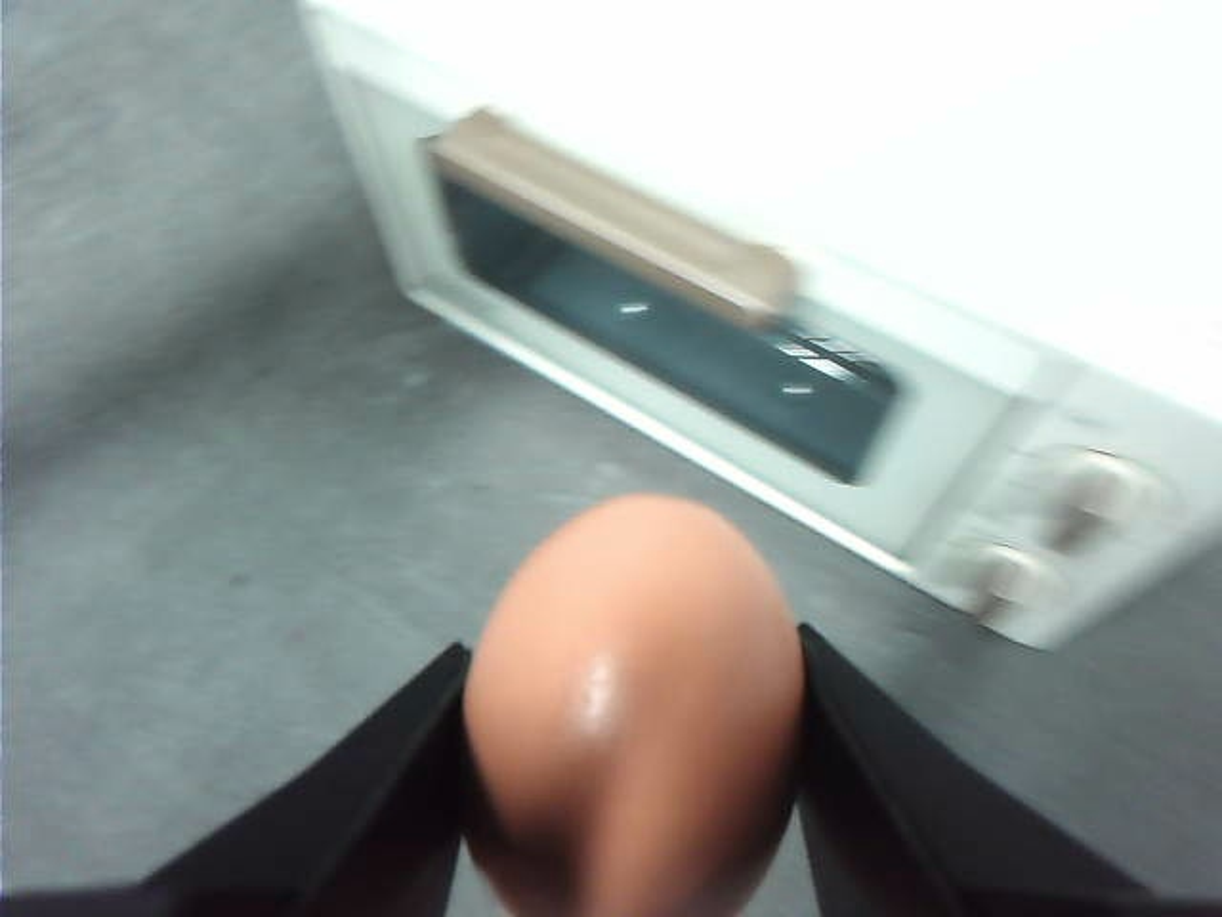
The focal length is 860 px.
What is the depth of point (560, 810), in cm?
8.9
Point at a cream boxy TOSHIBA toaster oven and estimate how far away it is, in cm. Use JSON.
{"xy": [888, 266], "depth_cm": 25.8}
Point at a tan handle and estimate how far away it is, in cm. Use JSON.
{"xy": [736, 277], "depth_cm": 27.4}
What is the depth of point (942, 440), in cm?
30.6
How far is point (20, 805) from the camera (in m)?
0.371
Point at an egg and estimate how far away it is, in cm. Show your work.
Position in the image: (634, 692)
Opposite edges: (464, 705), (800, 705)
Span in the image = 800 - 464 = 336 px
Physical span ~ 3.8 cm
Depth = focal length * physical span / span in the image = 860 * 3.8 / 336 = 9.7 cm
